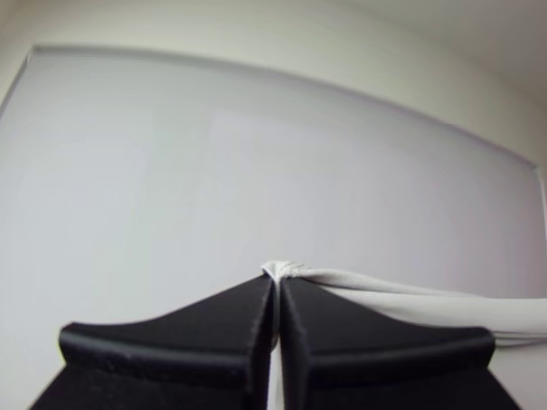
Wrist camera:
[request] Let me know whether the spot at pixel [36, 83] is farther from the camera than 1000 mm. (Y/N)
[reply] N.
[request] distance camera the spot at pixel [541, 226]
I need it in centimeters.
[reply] 81.5 cm.
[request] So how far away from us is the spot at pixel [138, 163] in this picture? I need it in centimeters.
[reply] 61.8 cm.
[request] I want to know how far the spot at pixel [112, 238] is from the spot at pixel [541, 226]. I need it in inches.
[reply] 51.5 in.
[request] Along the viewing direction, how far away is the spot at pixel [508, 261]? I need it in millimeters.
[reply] 741 mm.
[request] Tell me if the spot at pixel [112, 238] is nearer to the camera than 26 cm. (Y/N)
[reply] N.
